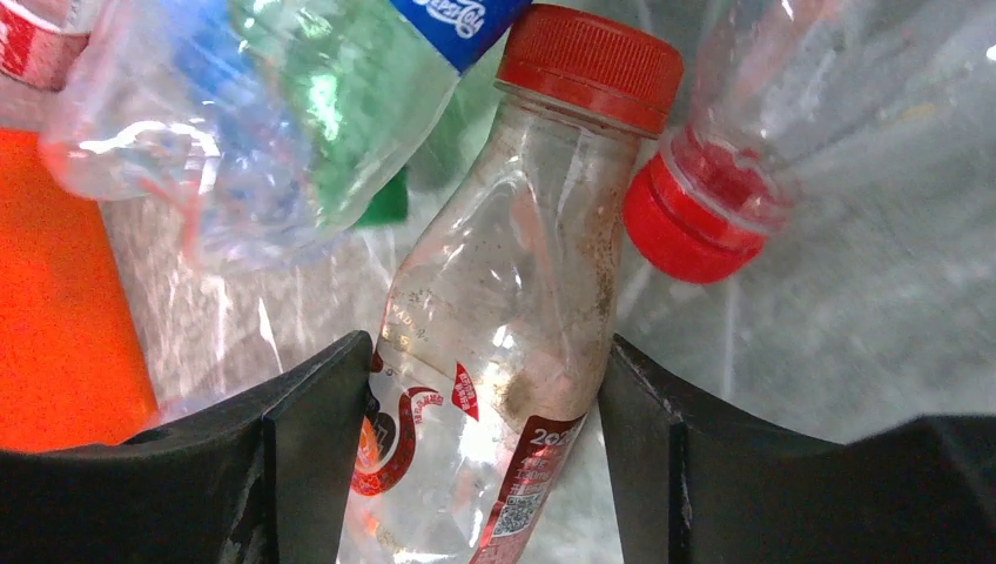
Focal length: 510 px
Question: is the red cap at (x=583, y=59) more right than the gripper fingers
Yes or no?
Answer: yes

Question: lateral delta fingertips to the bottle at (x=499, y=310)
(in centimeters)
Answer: Compared with the fingertips, the bottle at (x=499, y=310) sits off to the side by 0.4 centimetres to the right.

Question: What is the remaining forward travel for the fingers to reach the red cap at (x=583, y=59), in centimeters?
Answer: The axial distance from the jaws to the red cap at (x=583, y=59) is 1.0 centimetres.

